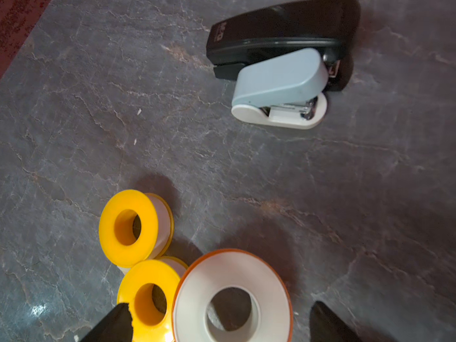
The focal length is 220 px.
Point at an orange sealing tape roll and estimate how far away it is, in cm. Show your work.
Pixel: (126, 250)
Edge pixels: (121, 191), (147, 258)
Span in the image = sqrt((147 - 121)**2 + (258 - 191)**2) = 72 px
Physical span ~ 5.6 cm
Distance = focal length * physical span / span in the image = 220 * 5.6 / 72 = 17.1 cm
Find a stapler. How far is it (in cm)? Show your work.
Pixel: (250, 38)
Edge pixels: (210, 31), (350, 45)
Span in the image = sqrt((350 - 210)**2 + (45 - 31)**2) = 141 px
Physical span ~ 9.7 cm
Distance = focal length * physical span / span in the image = 220 * 9.7 / 141 = 15.1 cm
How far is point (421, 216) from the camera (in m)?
0.135
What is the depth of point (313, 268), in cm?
15.1
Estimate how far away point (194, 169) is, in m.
0.190
